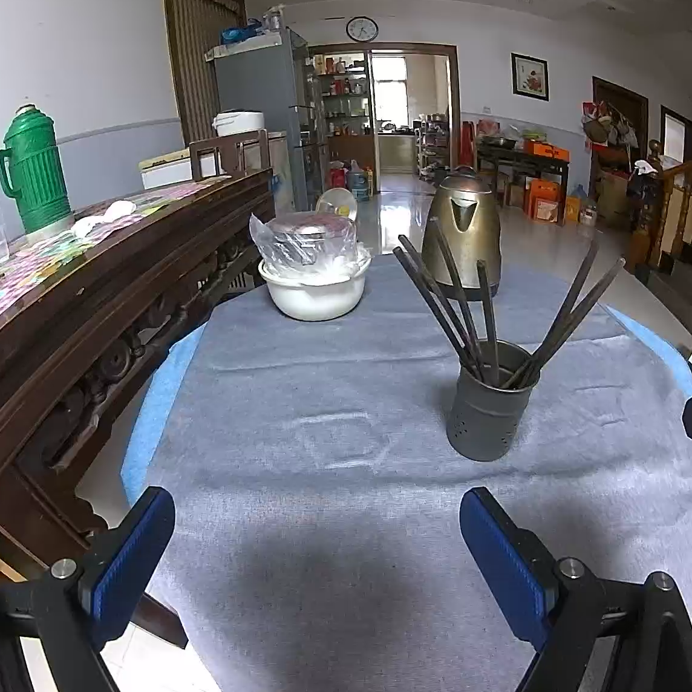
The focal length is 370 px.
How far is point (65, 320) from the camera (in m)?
0.353
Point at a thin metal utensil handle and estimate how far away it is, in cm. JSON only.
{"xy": [407, 268], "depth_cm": 25.4}
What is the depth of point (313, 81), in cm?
278.1
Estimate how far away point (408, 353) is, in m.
0.503
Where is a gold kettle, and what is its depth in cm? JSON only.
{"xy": [464, 205], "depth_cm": 51.4}
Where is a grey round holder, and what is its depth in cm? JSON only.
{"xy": [484, 416], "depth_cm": 31.5}
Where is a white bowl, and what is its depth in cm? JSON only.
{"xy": [303, 301], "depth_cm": 55.5}
